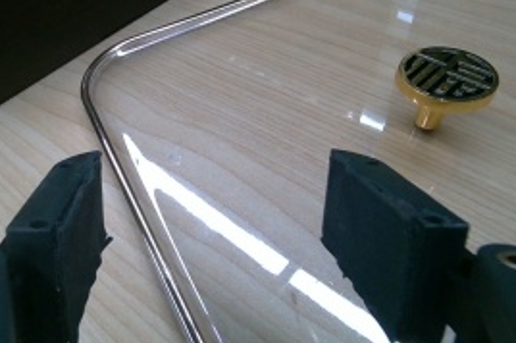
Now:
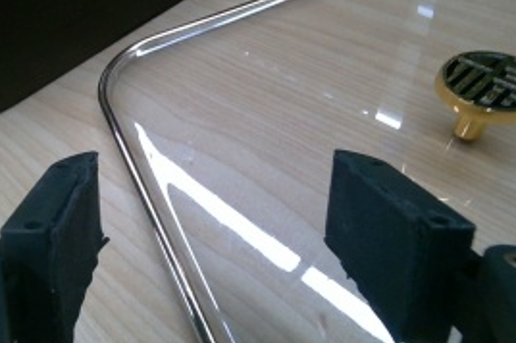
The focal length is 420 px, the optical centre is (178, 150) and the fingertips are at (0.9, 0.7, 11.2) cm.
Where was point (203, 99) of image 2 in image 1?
[182, 96]
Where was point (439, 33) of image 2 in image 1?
[405, 32]
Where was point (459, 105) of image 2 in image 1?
[417, 97]
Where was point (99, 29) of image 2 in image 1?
[82, 31]
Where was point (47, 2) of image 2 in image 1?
[30, 5]
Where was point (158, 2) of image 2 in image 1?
[140, 5]
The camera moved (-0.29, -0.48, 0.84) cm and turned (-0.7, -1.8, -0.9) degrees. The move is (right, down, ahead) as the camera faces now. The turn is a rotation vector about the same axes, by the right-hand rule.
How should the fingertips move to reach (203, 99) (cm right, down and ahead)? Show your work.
Same point in image 1: (182, 96)
Lens distortion: small
With the camera's turn undone = (182, 96) rotated by (0.7, 1.8, 0.9) degrees = (196, 91)
Disparity in y = 91 - 99 = -8 px, too small to triangulate
Depth by eye ≈ 19.8 cm
Right of the camera = (x - centre x) * depth / focal length = (203 - 178) * 19.8 / 420 = 1.2 cm
Down from the camera = (y - centre y) * depth / focal length = (99 - 150) * 19.8 / 420 = -2.4 cm
From the fingertips = (right, down, depth) - fingertips = (1.2, -2.4, 19.8) - (0.9, 0.7, 11.2) = (0.3, -3.1, 8.6) cm
Between the fingers? no
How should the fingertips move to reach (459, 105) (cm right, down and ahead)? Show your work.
Same point in image 1: (417, 97)
Lens distortion: small
With the camera's turn undone = (417, 97) rotated by (0.7, 1.8, 0.9) degrees = (436, 95)
Disparity in x = 436 - 459 = -23 px
Pixels from centre = 436 - 178 = 258 px
Depth = (focal length * move right - pixels from centre * move ahead) / disparity = (420 * (-0.29) - 258 * 0.84) / (-23) = (-121.8 - 216.72) / (-23) = -338.52 / (-23) = 14.7 cm
Right of the camera = (x - centre x) * depth / focal length = (459 - 178) * 14.7 / 420 = 9.8 cm
Down from the camera = (y - centre y) * depth / focal length = (105 - 150) * 14.7 / 420 = -1.6 cm
From the fingertips = (right, down, depth) - fingertips = (9.8, -1.6, 14.7) - (0.9, 0.7, 11.2) = (8.9, -2.3, 3.5) cm
Between the fingers? no
